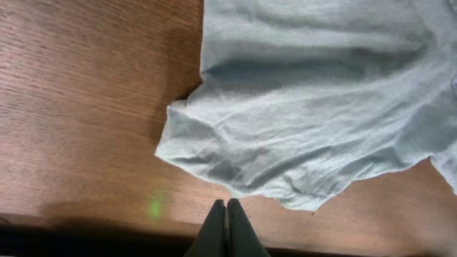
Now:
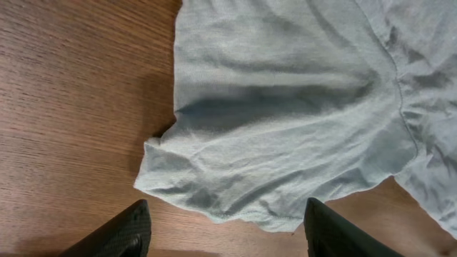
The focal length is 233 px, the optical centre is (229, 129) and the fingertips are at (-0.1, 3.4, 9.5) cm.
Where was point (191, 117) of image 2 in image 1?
[219, 79]
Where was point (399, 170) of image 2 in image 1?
[443, 149]
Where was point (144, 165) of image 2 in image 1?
[166, 131]
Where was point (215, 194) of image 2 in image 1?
[238, 167]
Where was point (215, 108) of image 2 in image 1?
[244, 70]
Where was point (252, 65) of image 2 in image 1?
[290, 20]
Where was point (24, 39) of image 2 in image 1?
out of view
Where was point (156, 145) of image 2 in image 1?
[181, 108]
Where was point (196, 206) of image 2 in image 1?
[218, 178]
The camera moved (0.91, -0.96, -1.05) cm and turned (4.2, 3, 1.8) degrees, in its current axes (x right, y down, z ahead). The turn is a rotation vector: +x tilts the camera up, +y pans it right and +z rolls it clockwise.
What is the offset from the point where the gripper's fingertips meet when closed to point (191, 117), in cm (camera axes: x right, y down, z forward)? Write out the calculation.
In image 1: (219, 79)
Lens distortion: small
Without the rotation = (219, 79) rotated by (-4.2, -3, -1.8) degrees = (206, 97)
Parallax in y = 97 − 117 = -20 px
Pixels from centre = 97 − 129 = -32 px
Depth = (focal length × move down − pixels from centre × move ahead) / parallax = (233 × (-0.96) − (-32) × (-1.05)) / (-20) = (-223.68 − 33.6) / (-20) = -257.28 / (-20) = 12.9 cm
Right of the camera = (x − centre x) × depth / focal length = (191 − 229) × 12.9 / 233 = -2.1 cm
Down from the camera = (y − centre y) × depth / focal length = (117 − 129) × 12.9 / 233 = -0.7 cm
Offset = (right, down, depth) − fingertips = (-2.1, -0.7, 12.9) − (-0.1, 3.4, 9.5) = (-2.0, -4.1, 3.4) cm
If I closed now, would that point be between the fingertips? no
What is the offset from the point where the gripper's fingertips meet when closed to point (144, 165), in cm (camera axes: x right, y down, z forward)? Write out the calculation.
In image 1: (166, 131)
Lens distortion: small
Without the rotation = (166, 131) rotated by (-4.2, -3, -1.8) degrees = (153, 151)
Parallax in y = 151 − 165 = -14 px
Pixels from centre = 151 − 129 = 22 px
Depth = (focal length × move down − pixels from centre × move ahead) / parallax = (233 × (-0.96) − 22 × (-1.05)) / (-14) = (-223.68 − (-23.1)) / (-14) = -200.58 / (-14) = 14.3 cm
Right of the camera = (x − centre x) × depth / focal length = (144 − 229) × 14.3 / 233 = -5.2 cm
Down from the camera = (y − centre y) × depth / focal length = (165 − 129) × 14.3 / 233 = 2.2 cm
Offset = (right, down, depth) − fingertips = (-5.2, 2.2, 14.3) − (-0.1, 3.4, 9.5) = (-5.1, -1.2, 4.8) cm
If I closed now, would that point be between the fingertips? no
